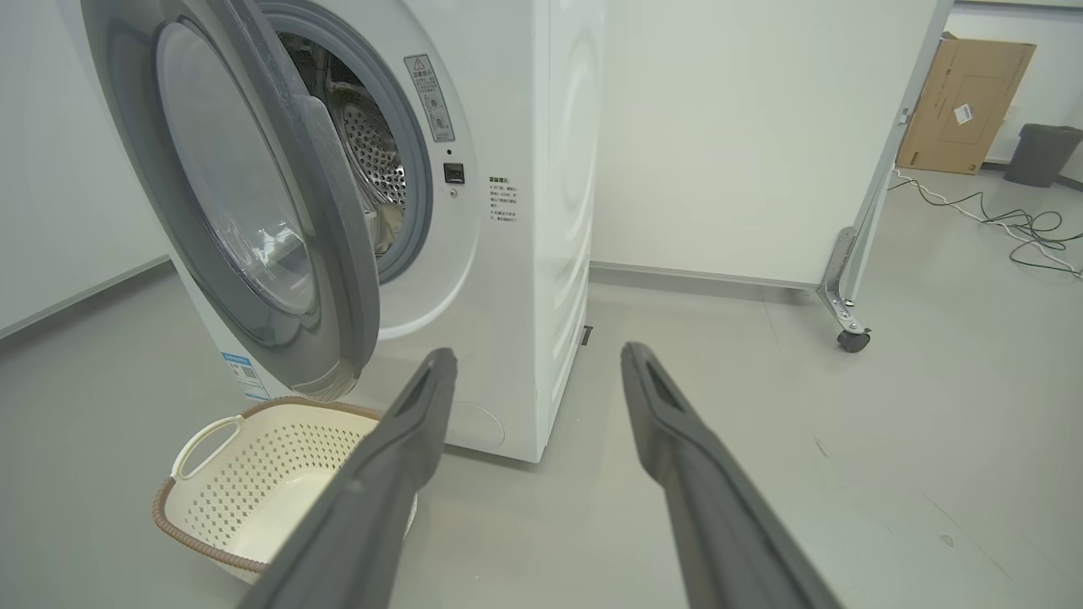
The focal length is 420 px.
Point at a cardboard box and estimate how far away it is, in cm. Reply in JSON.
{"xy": [979, 66], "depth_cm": 199.5}
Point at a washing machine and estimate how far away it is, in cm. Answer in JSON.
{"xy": [359, 134], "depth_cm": 78.2}
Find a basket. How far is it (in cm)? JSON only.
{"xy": [231, 506], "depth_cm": 58.8}
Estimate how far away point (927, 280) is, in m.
1.264
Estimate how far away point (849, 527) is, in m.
0.599
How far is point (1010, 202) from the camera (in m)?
1.922
